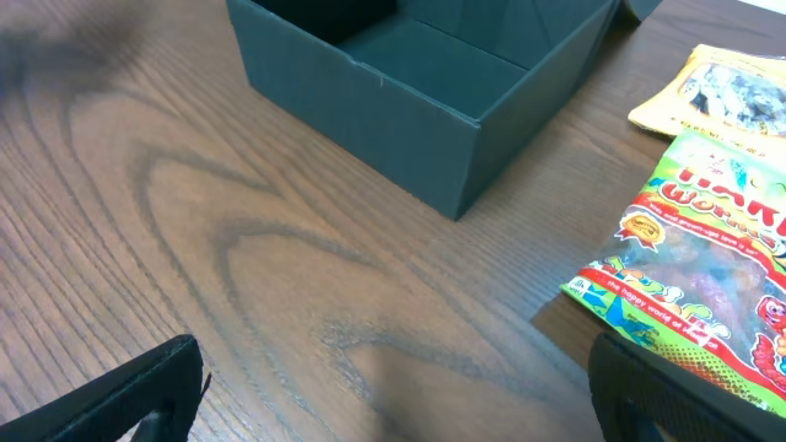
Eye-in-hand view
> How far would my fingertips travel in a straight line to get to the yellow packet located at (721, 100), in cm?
about 34.1 centimeters
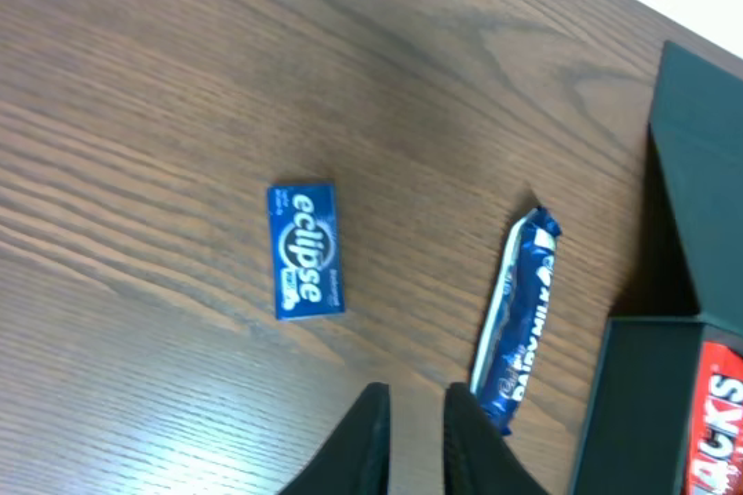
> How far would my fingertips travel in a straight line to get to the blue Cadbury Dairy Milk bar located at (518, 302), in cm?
about 20.3 centimeters
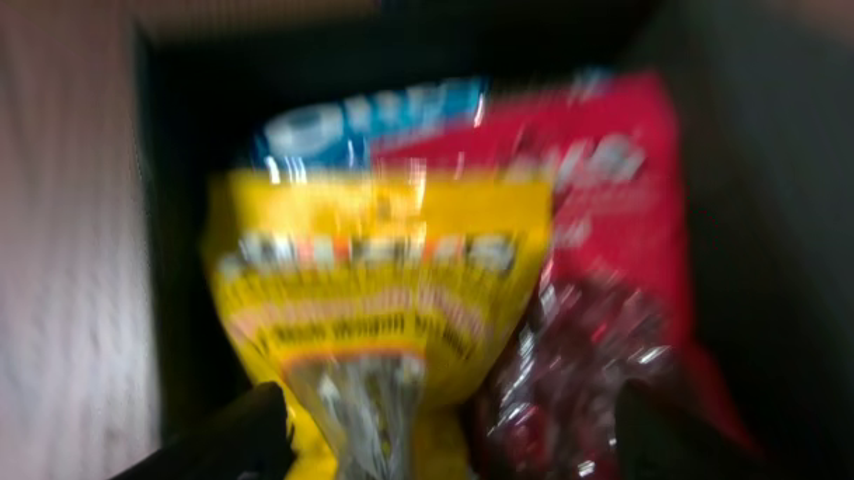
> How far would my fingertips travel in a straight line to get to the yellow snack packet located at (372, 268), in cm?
about 4.7 centimeters
